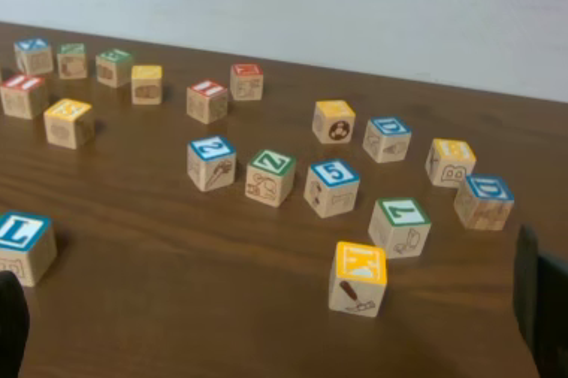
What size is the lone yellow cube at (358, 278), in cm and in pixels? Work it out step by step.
Actual size ≈ 4.3 cm
Edges: (352, 315), (364, 245)
Size in pixels = √((364 − 352)² + (315 − 245)²) = 71 px
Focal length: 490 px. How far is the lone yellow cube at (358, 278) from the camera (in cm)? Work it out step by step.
Distance from the camera = focal length × actual size ÷ size in pixels = 490 × 4.3 ÷ 71 = 29.7 cm
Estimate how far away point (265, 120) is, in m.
0.495
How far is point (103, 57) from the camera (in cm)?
51.7
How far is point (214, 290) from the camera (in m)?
0.305
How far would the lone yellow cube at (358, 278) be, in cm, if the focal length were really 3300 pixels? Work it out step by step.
Distance from the camera = focal length × actual size ÷ size in pixels = 3300 × 4.3 ÷ 71 = 199.9 cm
